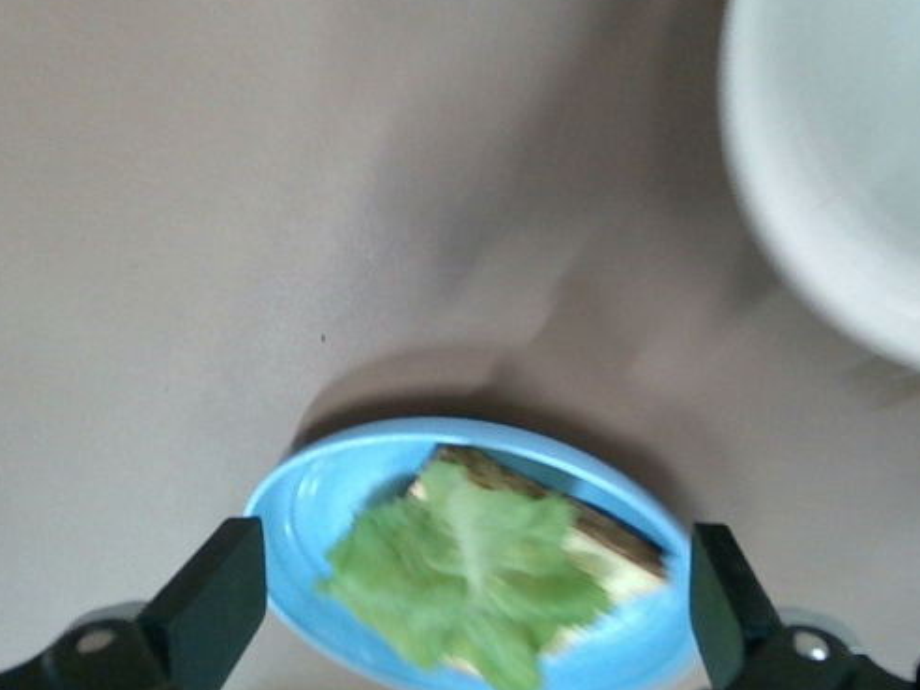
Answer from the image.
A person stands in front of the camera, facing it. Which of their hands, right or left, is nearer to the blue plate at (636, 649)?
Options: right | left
left
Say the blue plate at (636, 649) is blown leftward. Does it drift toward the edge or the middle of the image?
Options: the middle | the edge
the middle
